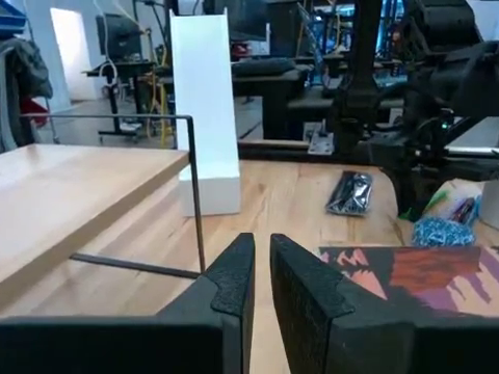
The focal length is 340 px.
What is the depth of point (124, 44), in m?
3.593
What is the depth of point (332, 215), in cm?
50.7
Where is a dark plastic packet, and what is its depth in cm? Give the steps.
Pixel: (351, 193)
Edges: (333, 191), (369, 196)
Apparent size = sqrt((369 - 333)^2 + (196 - 191)^2) = 36 px
Real size ≈ 5.8 cm
Distance from the camera = focal length * real size / apparent size = 340 * 5.8 / 36 = 54.8 cm
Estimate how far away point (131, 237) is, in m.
0.479
